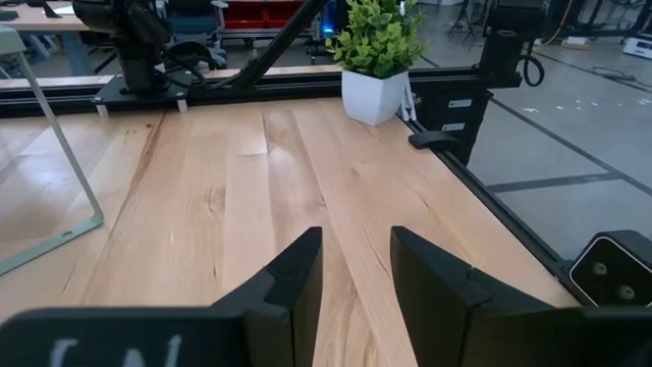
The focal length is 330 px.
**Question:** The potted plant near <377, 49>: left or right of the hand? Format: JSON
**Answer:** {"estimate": "right"}

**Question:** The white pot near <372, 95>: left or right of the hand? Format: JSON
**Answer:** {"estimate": "right"}

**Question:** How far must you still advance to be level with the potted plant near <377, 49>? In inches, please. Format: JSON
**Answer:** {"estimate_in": 12.7}

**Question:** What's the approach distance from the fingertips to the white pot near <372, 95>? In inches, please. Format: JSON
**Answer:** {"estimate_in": 13.5}

